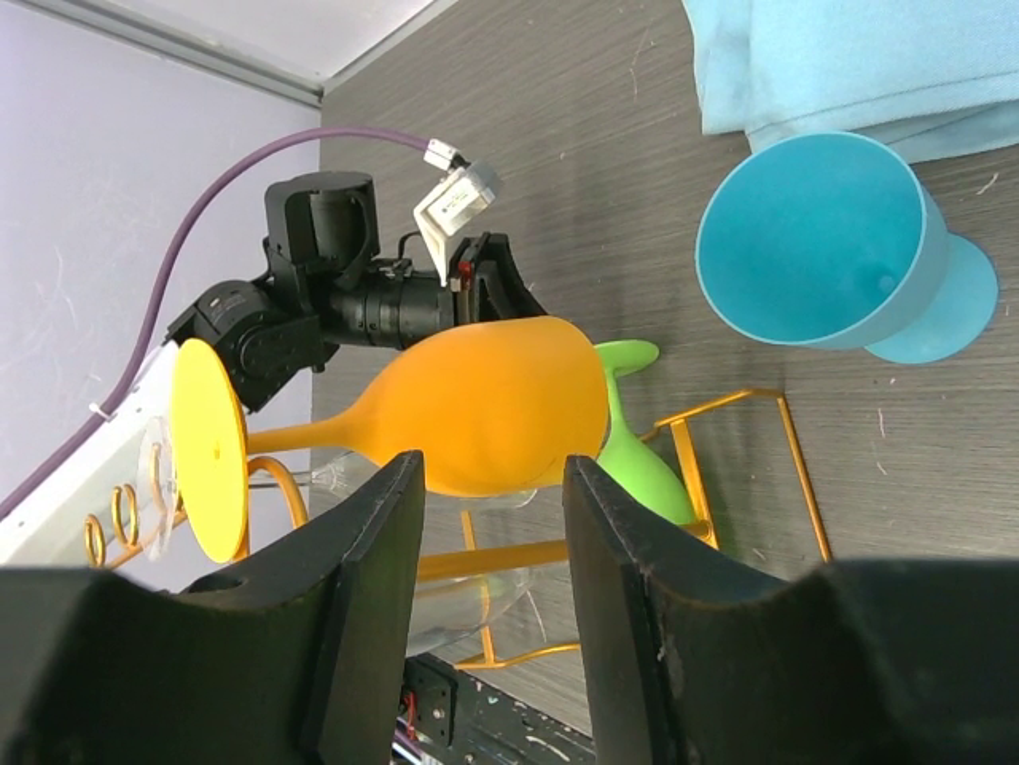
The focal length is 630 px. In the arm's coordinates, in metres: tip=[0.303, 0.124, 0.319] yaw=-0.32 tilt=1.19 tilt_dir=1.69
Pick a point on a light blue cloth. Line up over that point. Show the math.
Light blue cloth: pixel (917, 75)
Going straight down, the gripper lands at: (888, 463)
Error right in the picture ≈ 0.044 m
Error up in the picture ≈ 0.192 m
Picture right, in the arm's axes = (cos(yaw), sin(yaw)) = (cos(-0.32), sin(-0.32)) = (0.949, -0.315)
Picture up, in the arm's axes = (-sin(yaw), cos(yaw)) = (0.315, 0.949)
Move = error right × picture right + error up × picture up = 0.044 × (0.949, -0.315) + 0.192 × (0.315, 0.949) = (0.102, 0.168) m
New position = tip + move = (0.303, 0.124) + (0.102, 0.168) = (0.405, 0.292) m
Distance to move = √(0.102² + 0.168²) = 0.197 m
Lined up already (within 0.02 m)? 0.197 ≥ 0.02, so no
